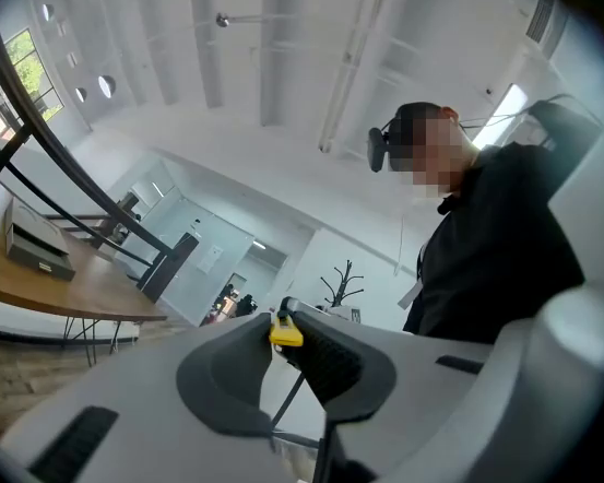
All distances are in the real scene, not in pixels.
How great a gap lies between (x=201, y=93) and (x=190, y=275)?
406.5 centimetres

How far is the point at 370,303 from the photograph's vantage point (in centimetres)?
168.8

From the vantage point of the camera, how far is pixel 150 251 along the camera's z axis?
9.532ft

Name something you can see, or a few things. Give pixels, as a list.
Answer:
- grey box (37, 248)

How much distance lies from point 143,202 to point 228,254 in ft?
8.869

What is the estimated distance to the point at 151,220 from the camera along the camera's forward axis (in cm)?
321.2

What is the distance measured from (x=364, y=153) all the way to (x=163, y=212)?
492.1 cm

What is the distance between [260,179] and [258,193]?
8.26 inches

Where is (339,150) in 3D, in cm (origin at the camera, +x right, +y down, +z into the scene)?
(61.7, -144.5, 241.5)

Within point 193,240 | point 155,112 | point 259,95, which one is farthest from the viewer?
point 155,112

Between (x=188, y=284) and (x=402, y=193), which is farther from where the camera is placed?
(x=188, y=284)

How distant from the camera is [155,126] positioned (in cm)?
225.8

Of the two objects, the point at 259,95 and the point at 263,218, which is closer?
the point at 259,95

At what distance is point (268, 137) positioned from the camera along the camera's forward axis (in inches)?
97.11

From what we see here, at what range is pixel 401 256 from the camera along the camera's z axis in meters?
1.951

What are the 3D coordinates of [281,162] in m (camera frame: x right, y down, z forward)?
(-0.285, -1.156, 2.235)

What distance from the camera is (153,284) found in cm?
128.5

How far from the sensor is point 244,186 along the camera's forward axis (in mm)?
1968
